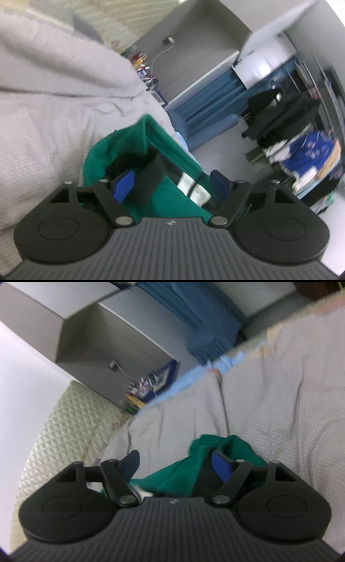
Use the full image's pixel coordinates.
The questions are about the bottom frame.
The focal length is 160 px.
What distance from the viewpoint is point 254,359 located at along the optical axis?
1.135 ft

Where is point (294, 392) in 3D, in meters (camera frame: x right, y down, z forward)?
(0.196, -0.042, 0.210)

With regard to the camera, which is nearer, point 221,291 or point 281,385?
point 281,385

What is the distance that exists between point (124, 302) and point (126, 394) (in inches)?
35.99

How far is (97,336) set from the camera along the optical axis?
1268mm

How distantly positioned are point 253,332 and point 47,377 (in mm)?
2135

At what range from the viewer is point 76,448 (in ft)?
3.235

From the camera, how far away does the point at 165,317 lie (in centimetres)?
156.0

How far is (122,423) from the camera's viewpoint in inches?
51.32

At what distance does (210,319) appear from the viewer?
1.118 m

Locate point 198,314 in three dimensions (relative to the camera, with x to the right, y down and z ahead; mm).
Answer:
(189, -809, 1075)

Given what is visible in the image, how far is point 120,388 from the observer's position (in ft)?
4.786

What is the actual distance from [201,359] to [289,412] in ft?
4.721

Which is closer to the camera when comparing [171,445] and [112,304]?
[171,445]

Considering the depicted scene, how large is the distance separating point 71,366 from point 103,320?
494mm

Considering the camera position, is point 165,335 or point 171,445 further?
point 165,335

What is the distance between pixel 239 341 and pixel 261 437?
1507mm

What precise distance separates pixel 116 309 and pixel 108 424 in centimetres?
98.1

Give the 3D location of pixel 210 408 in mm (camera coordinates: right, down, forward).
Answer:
(87, -25, 390)

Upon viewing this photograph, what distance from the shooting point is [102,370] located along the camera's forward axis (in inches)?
54.76

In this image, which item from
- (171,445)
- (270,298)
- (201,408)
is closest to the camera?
(201,408)

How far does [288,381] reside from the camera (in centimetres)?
22.6

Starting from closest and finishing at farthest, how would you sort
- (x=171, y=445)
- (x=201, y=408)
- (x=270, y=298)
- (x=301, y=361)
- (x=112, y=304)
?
(x=301, y=361) < (x=201, y=408) < (x=171, y=445) < (x=112, y=304) < (x=270, y=298)
